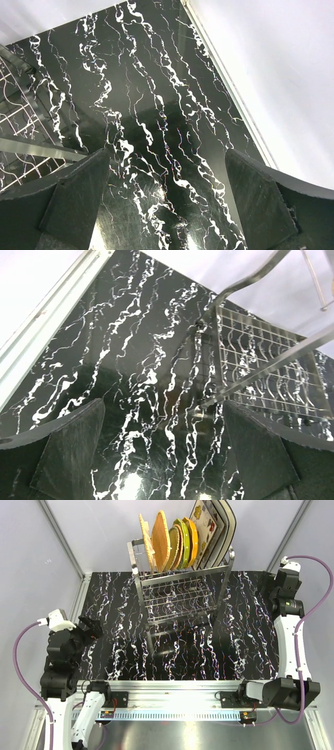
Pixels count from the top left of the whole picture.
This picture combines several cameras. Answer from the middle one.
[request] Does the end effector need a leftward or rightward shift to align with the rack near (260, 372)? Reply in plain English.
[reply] Relative to the gripper, the rack near (260, 372) is on the right.
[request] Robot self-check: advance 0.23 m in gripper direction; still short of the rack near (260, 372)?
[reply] no
